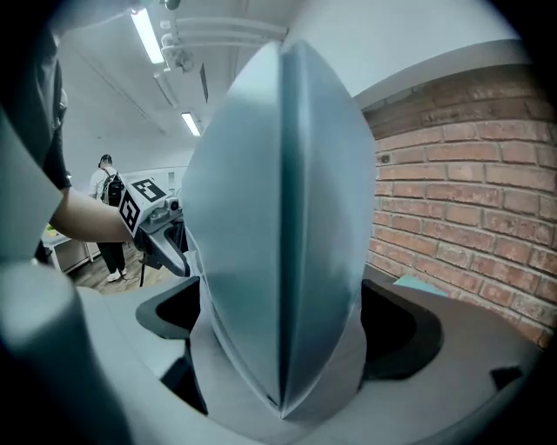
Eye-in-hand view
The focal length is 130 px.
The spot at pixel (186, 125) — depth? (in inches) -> 131.7
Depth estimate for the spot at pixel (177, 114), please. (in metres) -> 2.569
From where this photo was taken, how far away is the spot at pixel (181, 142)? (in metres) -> 3.635
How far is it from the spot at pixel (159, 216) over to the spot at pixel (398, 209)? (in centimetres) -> 67.0
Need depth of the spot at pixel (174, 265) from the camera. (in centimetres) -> 14.3
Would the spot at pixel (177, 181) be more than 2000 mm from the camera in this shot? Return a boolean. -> true
